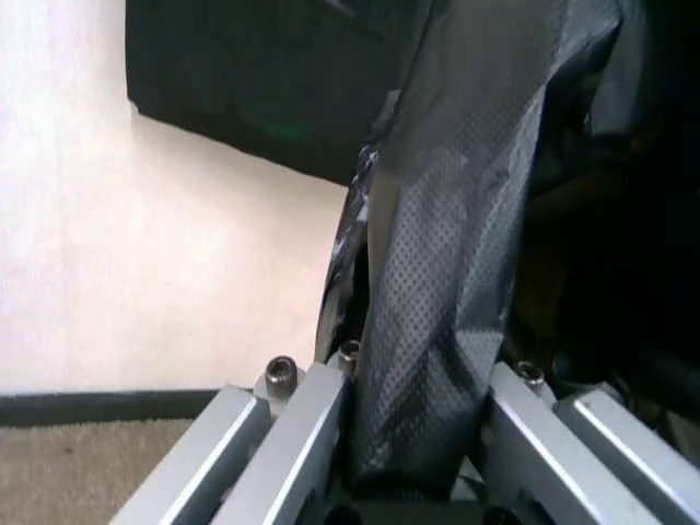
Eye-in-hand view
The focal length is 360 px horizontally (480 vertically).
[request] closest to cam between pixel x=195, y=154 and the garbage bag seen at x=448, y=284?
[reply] The garbage bag seen at x=448, y=284
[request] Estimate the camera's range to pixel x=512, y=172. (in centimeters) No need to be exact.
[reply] 7 centimeters
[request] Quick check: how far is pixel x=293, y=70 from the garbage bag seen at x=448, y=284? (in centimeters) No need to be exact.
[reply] 27 centimeters
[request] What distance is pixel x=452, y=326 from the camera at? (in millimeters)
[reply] 72 millimeters
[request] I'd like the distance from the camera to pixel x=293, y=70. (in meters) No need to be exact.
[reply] 0.30 meters
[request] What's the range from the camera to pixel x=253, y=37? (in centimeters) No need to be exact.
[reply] 28 centimeters
